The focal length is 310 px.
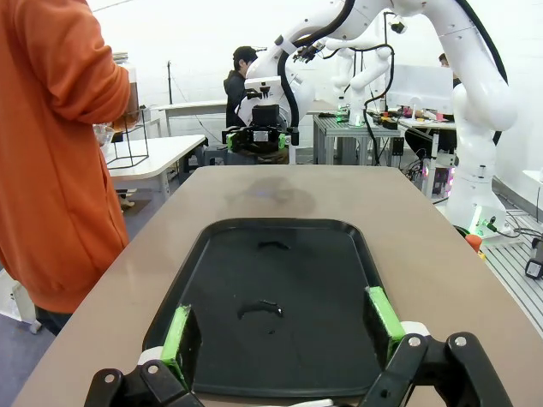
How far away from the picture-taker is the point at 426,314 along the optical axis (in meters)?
0.330

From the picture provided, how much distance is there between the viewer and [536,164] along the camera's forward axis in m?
2.200

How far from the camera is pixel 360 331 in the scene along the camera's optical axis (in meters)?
0.315

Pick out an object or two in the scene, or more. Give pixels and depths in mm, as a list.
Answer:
- orange sleeve [79,75]: 349 mm
- tray [271,298]: 370 mm

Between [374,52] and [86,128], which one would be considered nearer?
[86,128]

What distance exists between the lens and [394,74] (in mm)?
2266

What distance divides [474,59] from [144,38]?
4152mm

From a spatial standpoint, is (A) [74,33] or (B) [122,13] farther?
(B) [122,13]

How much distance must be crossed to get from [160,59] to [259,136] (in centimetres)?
382.6

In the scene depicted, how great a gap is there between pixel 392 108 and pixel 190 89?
2.578 meters

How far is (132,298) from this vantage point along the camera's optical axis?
36.8cm

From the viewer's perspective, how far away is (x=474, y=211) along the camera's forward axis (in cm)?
67.3

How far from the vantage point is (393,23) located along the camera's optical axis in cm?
240.3

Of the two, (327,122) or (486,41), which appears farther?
(327,122)

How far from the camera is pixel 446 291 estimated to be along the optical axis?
1.194ft

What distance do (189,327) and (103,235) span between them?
0.439 metres

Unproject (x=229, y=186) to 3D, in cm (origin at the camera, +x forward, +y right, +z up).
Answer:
(74.5, -10.1, 4.2)

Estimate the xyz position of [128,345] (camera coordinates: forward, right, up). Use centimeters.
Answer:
(29.4, -16.1, -15.6)
